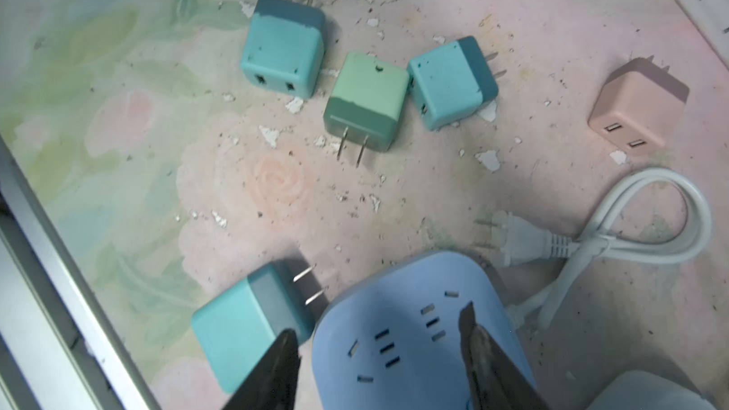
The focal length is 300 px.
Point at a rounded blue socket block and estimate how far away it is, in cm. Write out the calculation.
Location: (393, 319)
Edges: (320, 395), (505, 313)
Apparent span = sqrt((505 - 320)^2 + (395 - 313)^2) = 202 px
Actual span ≈ 9.7 cm
Depth = focal length * actual span / apparent span = 300 * 9.7 / 202 = 14.4 cm
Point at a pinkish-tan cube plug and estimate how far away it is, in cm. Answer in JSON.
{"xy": [636, 114], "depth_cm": 19.0}
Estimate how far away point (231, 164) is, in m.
0.185
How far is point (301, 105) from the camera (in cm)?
19.6
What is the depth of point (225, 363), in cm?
14.2
